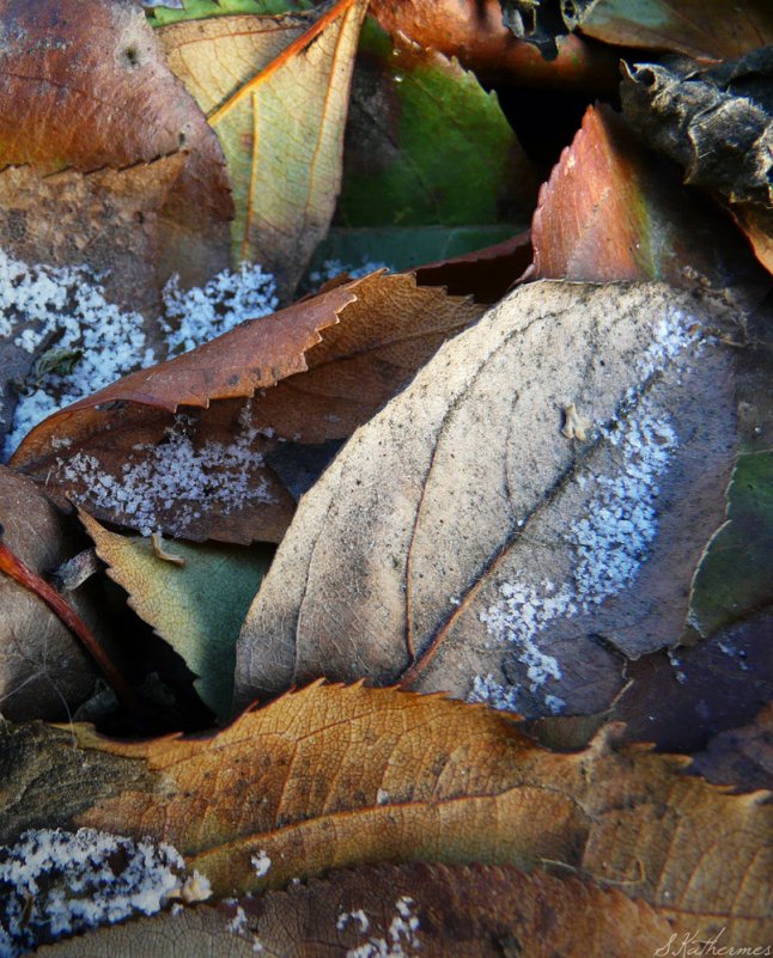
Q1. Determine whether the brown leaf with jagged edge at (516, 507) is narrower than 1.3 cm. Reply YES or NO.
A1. NO

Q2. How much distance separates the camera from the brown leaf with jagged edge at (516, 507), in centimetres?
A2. around 11.4 cm

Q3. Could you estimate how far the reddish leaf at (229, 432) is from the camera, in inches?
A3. around 4.9 in

